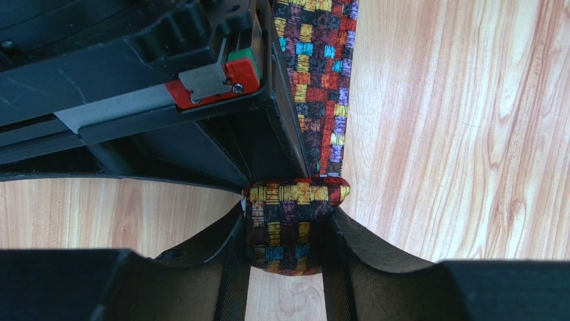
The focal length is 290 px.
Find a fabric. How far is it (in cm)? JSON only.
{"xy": [290, 206], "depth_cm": 11.3}
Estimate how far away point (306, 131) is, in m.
0.138
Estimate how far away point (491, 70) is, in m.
0.150
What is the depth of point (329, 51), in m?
0.136
